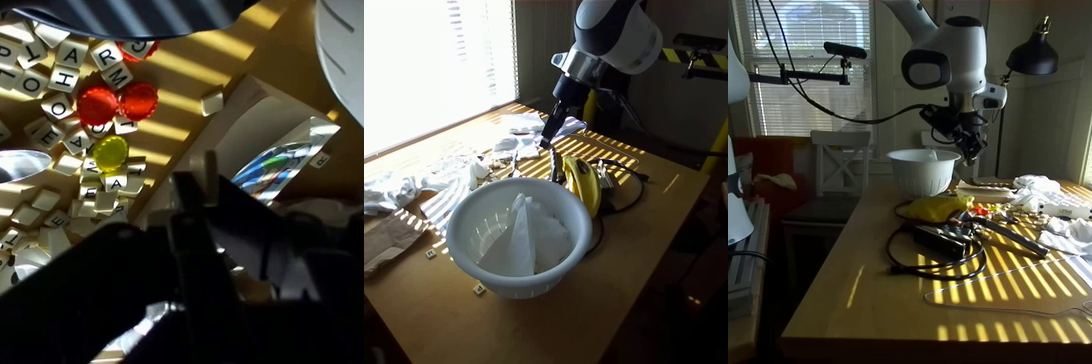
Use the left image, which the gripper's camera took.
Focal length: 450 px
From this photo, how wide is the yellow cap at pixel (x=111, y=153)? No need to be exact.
3 centimeters.

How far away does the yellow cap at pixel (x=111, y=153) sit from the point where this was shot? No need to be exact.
36 centimeters.

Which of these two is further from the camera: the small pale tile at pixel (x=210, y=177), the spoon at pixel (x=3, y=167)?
The spoon.

